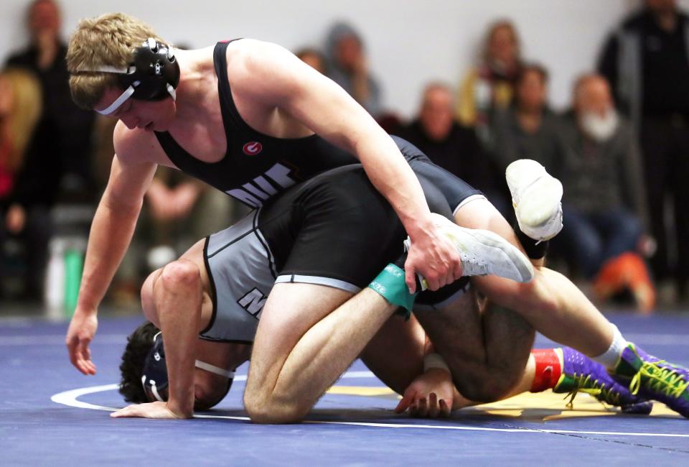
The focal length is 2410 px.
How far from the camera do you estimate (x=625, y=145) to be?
17.4 metres

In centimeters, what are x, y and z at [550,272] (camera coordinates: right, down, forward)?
(57, 11, 665)

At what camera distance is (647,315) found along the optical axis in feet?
48.9

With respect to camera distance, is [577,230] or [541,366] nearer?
[541,366]

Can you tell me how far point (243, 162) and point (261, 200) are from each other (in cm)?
43

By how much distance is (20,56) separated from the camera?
53.7 feet

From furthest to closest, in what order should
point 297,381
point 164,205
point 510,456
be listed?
point 164,205
point 297,381
point 510,456

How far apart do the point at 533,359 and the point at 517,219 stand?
84 centimetres

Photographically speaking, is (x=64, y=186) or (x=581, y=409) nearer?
(x=581, y=409)

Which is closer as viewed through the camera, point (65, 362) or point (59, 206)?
point (65, 362)

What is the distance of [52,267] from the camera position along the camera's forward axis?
1606 centimetres

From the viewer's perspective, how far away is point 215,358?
23.0 ft

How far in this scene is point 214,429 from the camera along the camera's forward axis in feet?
19.4

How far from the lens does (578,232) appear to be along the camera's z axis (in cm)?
1633

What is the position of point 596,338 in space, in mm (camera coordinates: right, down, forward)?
(686, 284, 6551)

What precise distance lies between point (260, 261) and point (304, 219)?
0.28 m

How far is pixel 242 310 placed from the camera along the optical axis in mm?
6809

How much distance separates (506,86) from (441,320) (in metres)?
11.3

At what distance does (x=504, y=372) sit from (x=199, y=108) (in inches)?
47.0

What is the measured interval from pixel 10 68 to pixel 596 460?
11.5 m

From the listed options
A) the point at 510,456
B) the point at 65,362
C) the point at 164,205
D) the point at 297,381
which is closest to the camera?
the point at 510,456

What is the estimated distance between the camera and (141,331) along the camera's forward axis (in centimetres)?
728

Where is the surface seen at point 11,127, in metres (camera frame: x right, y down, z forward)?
(-2.20, -0.70, 15.89)
